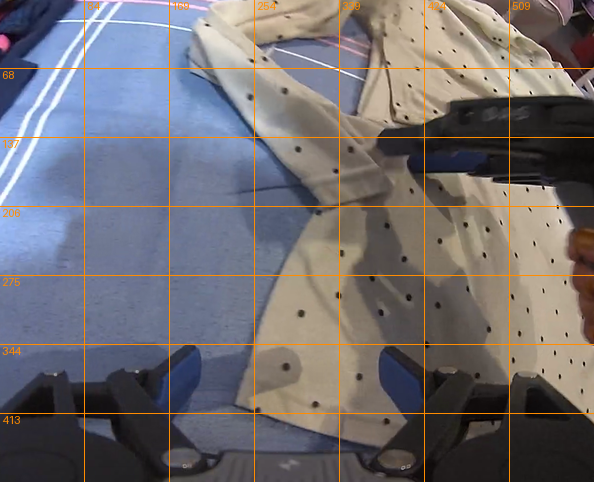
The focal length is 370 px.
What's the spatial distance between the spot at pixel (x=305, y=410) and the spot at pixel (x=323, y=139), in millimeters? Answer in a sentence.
Going straight from the spot at pixel (x=305, y=410) to the spot at pixel (x=323, y=139) covers 149mm.
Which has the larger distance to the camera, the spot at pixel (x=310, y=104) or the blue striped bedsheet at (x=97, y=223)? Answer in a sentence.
Of the spot at pixel (x=310, y=104) and the blue striped bedsheet at (x=97, y=223), the one farther from the camera is the spot at pixel (x=310, y=104).
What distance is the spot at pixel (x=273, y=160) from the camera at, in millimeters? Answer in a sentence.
The range from the camera to the spot at pixel (x=273, y=160) is 213mm.
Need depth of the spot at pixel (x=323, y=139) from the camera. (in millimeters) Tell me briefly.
The depth of the spot at pixel (x=323, y=139) is 207mm.
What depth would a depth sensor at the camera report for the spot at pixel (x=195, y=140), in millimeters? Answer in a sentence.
Looking through the camera, the spot at pixel (x=195, y=140) is about 201mm away.
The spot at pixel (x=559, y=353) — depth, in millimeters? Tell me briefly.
The scene depth at the spot at pixel (x=559, y=353) is 237mm.
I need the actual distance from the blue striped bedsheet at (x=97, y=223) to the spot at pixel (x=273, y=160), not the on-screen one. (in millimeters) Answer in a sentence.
The direct distance between the blue striped bedsheet at (x=97, y=223) and the spot at pixel (x=273, y=160) works out to 105mm.
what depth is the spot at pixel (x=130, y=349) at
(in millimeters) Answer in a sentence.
The z-distance from the camera to the spot at pixel (x=130, y=349) is 156mm.
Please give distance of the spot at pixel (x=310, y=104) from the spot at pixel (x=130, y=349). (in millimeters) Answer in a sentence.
The estimated distance from the spot at pixel (x=130, y=349) to the spot at pixel (x=310, y=104) is 163mm.
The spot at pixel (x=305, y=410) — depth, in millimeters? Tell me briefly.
The scene depth at the spot at pixel (x=305, y=410) is 172mm.
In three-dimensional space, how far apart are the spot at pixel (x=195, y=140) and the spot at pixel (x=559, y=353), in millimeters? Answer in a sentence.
The spot at pixel (x=559, y=353) lies at a distance from the spot at pixel (x=195, y=140) of about 315mm.
